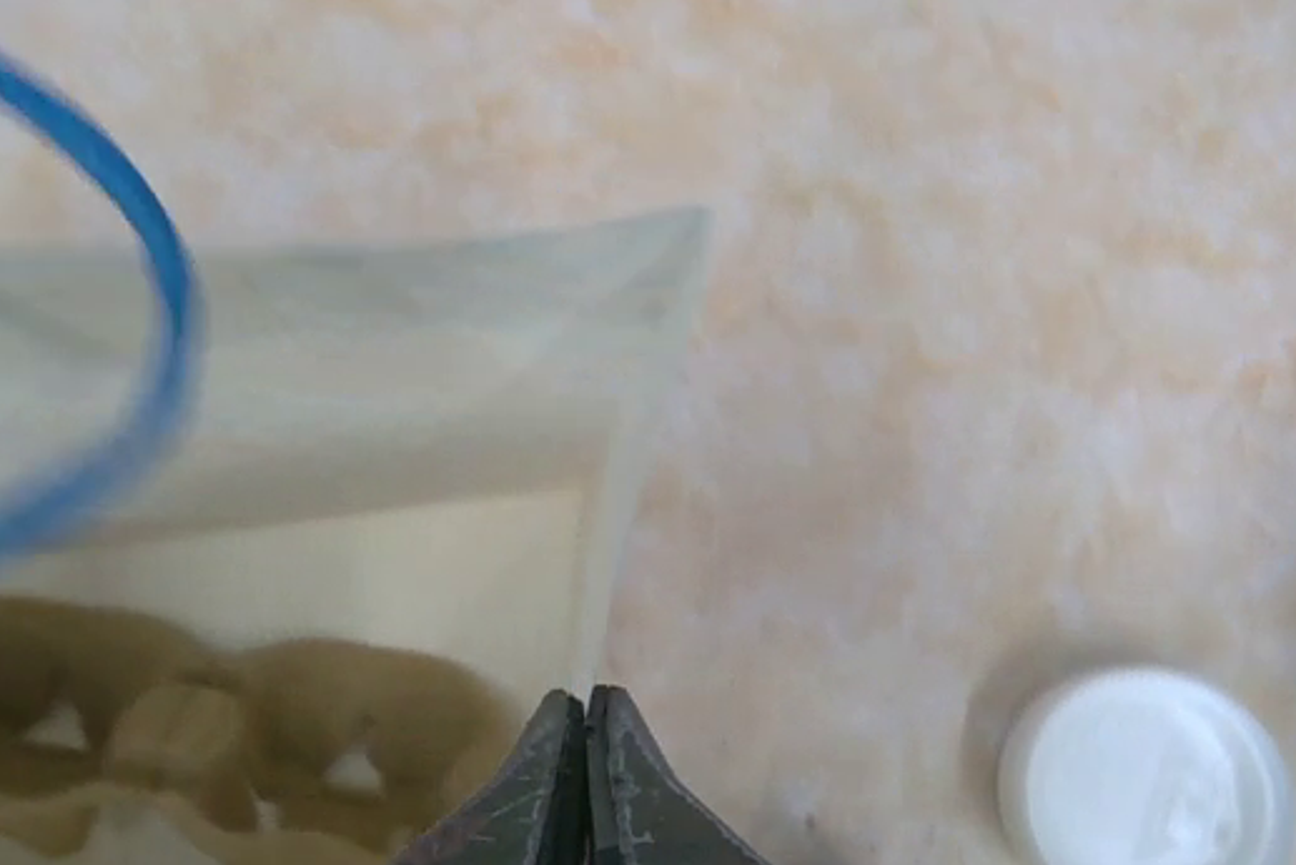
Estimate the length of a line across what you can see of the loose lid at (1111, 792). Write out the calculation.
Real size ≈ 10.2 cm
Endpoints: (998, 792), (1292, 792)
Size in pixels = 1292 − 998 = 294 px
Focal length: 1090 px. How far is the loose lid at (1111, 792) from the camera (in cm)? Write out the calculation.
Distance = focal length × real size / size in pixels = 1090 × 10.2 / 294 = 37.8 cm
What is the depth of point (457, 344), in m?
0.428
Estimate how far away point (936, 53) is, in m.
0.453
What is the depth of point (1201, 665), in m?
0.435
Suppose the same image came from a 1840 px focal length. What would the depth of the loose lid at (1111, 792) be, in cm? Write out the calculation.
Distance = focal length × real size / size in pixels = 1840 × 10.2 / 294 = 63.8 cm
